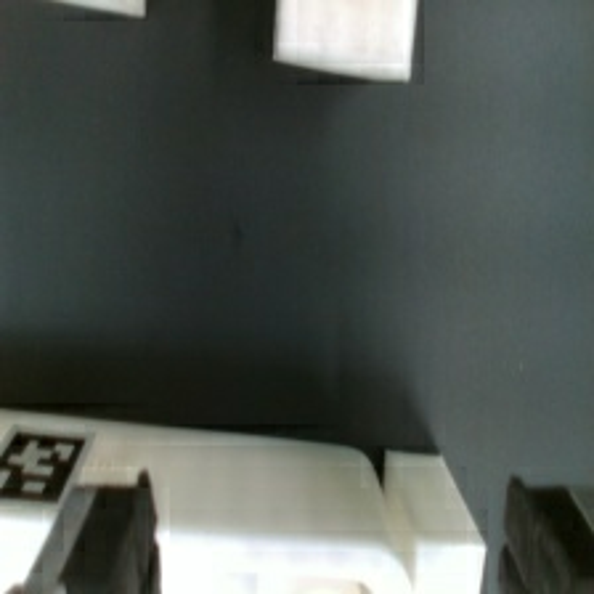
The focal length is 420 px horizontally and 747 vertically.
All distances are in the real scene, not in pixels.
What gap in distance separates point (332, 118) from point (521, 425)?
93 millimetres

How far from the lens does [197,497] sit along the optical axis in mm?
120

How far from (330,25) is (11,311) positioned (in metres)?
0.106

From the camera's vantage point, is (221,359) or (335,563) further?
(221,359)

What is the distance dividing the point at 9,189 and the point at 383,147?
0.111m

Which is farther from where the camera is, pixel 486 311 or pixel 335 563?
pixel 486 311

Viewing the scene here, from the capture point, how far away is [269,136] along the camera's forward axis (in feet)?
0.416

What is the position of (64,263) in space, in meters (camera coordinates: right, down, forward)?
(-0.071, -0.005, 0.127)

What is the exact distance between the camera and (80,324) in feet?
0.426

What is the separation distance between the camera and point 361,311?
0.139 meters

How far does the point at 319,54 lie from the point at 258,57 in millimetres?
33

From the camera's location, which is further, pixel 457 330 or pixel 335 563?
pixel 457 330

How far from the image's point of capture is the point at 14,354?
0.129 metres

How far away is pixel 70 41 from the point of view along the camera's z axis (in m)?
0.118

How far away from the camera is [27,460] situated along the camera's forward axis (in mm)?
118

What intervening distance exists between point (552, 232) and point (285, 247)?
9.1 centimetres

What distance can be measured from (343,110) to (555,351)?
0.091 metres

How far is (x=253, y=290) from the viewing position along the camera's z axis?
134 millimetres

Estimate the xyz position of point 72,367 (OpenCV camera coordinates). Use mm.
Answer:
(-71, 13, 131)

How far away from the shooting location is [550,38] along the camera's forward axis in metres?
0.132

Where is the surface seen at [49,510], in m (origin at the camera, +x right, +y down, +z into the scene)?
(-0.065, 0.031, 0.108)
